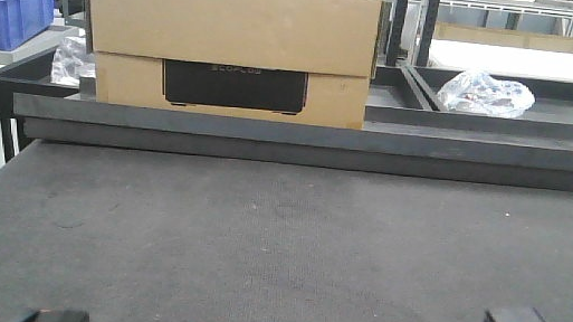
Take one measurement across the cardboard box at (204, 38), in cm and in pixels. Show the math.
True span ≈ 43.9 cm
Edge pixels: (91, 26), (374, 57)
Span in the image = √((374 − 91)² + (57 − 26)²) = 285 px
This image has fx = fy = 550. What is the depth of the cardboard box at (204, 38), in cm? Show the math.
Distance from the camera = focal length × true span / span in the image = 550 × 43.9 / 285 = 84.7 cm
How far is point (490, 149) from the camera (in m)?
0.906
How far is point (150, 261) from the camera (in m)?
0.652
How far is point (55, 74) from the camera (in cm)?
134.9
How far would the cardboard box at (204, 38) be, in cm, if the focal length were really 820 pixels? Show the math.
Distance from the camera = focal length × true span / span in the image = 820 × 43.9 / 285 = 126.3 cm
